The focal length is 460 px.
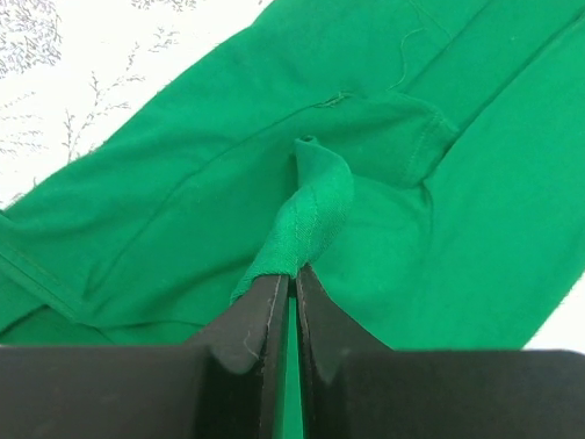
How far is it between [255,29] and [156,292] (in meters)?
0.162

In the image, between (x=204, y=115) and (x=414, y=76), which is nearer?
(x=204, y=115)

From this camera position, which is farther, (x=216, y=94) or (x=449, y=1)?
(x=449, y=1)

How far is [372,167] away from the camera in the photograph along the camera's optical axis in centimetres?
26.6

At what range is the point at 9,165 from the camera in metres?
0.254

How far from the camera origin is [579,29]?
30.2 centimetres

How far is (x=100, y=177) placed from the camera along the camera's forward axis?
244mm

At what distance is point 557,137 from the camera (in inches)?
11.45

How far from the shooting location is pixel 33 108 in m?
0.259

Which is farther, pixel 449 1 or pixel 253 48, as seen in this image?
pixel 449 1

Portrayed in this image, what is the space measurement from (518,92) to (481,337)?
15.7 cm

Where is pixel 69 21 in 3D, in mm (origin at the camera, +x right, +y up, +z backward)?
(-133, 118, -267)

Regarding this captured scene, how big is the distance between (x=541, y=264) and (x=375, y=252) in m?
0.114

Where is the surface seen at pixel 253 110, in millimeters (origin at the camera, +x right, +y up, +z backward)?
(-22, 63, -263)

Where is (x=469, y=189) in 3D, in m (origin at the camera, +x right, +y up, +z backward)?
(0.109, 0.018, -0.279)

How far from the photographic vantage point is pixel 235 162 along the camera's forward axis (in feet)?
0.845

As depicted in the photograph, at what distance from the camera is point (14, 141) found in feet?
0.838

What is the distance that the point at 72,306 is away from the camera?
0.232 m

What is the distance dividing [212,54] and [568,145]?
0.762ft

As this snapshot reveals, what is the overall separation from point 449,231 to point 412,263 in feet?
0.116

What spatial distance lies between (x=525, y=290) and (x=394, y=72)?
0.513 feet
